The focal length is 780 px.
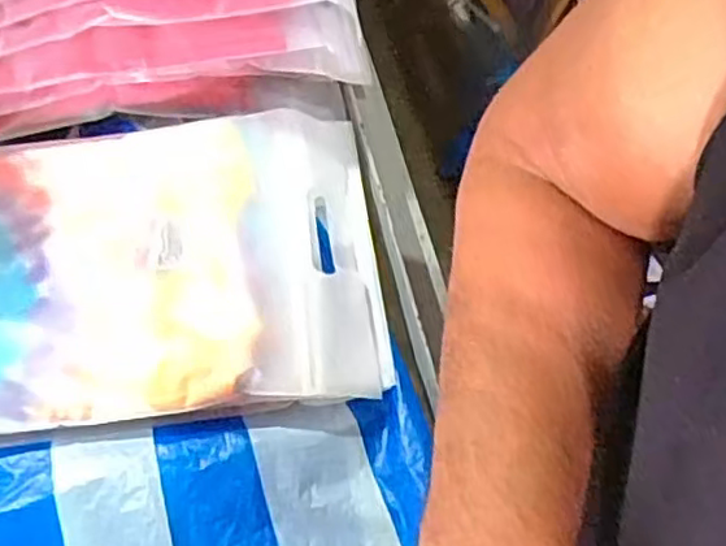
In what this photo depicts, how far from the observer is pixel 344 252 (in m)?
0.571

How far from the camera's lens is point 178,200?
1.832 feet

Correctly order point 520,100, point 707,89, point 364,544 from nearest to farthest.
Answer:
point 707,89 → point 520,100 → point 364,544

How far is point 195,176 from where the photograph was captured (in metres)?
0.572

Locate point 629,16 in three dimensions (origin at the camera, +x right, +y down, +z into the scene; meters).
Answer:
(0.102, -0.099, 0.294)

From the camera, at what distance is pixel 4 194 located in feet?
1.878

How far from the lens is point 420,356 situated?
53.8cm

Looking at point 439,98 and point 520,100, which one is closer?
point 520,100

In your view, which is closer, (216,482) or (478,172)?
(478,172)

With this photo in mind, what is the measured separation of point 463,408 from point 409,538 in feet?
0.590

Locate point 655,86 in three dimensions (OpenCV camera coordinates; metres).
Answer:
(0.104, -0.066, 0.274)

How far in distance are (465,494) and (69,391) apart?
30.0 centimetres

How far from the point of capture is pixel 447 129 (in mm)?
1923

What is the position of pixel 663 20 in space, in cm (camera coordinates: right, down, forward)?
(10.5, -8.9, 26.9)

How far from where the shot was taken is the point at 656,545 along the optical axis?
28.5 centimetres

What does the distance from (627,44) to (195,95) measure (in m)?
0.432

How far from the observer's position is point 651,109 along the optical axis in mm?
277

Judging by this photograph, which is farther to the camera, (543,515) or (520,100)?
(520,100)

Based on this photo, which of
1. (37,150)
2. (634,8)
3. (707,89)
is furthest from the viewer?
(37,150)

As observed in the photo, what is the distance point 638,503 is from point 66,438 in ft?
1.168

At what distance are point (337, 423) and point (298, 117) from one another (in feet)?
0.818

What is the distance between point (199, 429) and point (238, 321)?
0.239 feet

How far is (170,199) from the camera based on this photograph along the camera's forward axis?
0.557 metres
